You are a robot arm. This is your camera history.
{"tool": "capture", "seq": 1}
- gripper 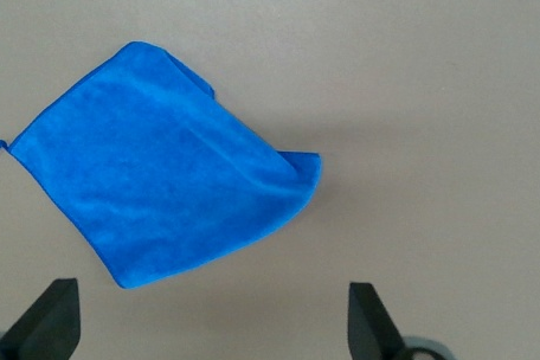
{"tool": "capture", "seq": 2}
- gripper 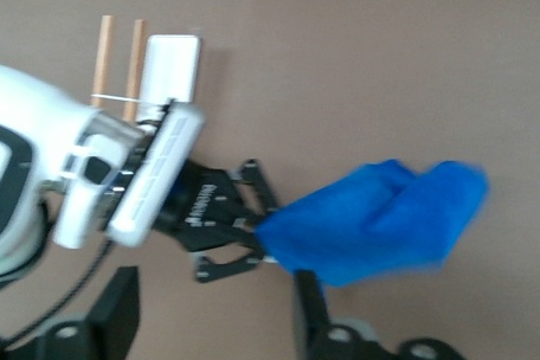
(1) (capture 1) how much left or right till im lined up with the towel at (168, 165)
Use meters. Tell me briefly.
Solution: Best guess: 0.081 m left.
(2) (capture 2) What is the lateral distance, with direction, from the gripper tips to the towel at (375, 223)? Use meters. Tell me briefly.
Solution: Close to 0.128 m right.
